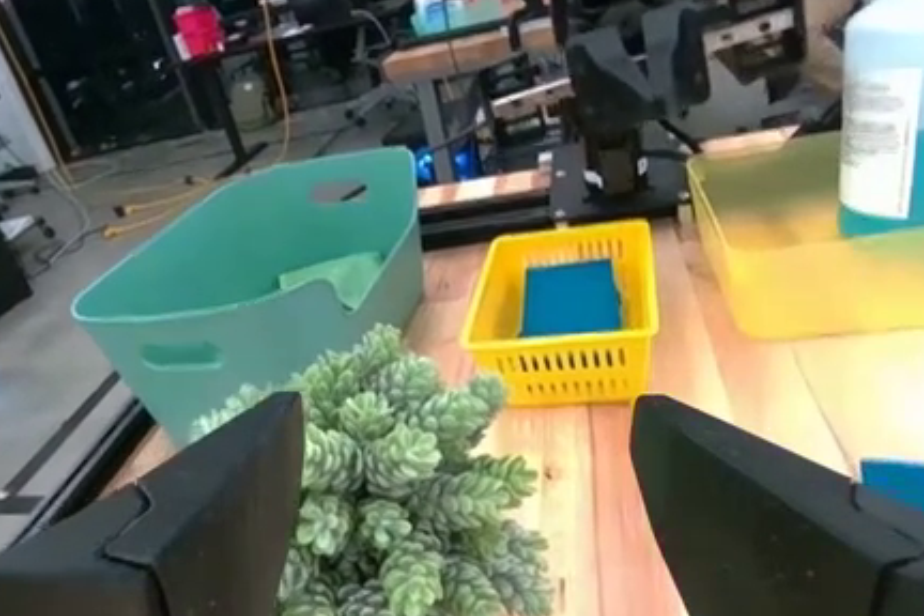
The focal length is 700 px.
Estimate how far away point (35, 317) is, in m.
3.341
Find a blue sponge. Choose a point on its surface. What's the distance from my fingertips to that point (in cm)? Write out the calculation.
Where the fingertips would meet: pixel (477, 425), depth ≈ 11.0 cm
Blue sponge: pixel (572, 298), depth ≈ 47.9 cm
Forward = object depth - fingertip depth = 47.9 - 11.0 = 36.9 cm
Right of the fingertips ≈ 10.0 cm
Down from the fingertips ≈ -2.3 cm
Distance = √(forward² + right² + down²) = √(36.9² + 10.0² + (-2.3)²) = 38.3 cm
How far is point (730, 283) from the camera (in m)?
0.425
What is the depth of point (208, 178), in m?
4.542
